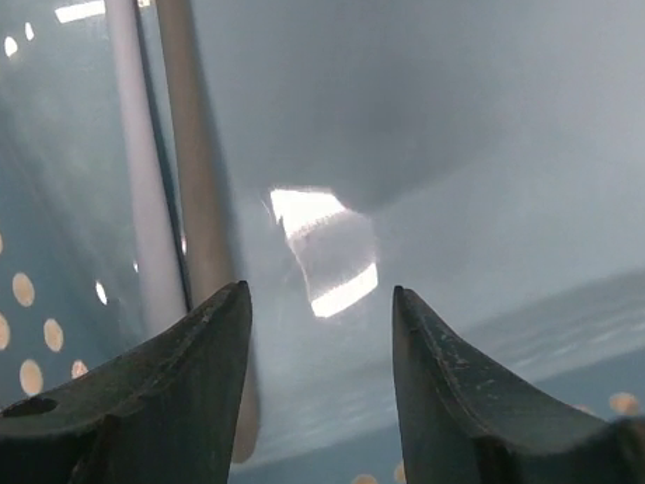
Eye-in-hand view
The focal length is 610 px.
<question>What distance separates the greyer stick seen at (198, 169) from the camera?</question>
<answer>Roughly 157 mm from the viewpoint.</answer>
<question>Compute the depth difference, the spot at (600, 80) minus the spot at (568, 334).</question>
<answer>Something like -44 mm.</answer>
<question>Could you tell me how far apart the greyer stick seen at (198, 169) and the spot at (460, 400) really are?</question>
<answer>They're about 101 mm apart.</answer>
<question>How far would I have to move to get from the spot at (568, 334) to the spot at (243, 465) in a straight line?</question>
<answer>Estimated: 121 mm.</answer>
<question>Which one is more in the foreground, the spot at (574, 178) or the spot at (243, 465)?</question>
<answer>The spot at (574, 178), by the look of it.</answer>
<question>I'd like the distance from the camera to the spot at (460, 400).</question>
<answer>79 mm.</answer>
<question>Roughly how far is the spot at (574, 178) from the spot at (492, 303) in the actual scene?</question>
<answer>Best guess: 47 mm.</answer>
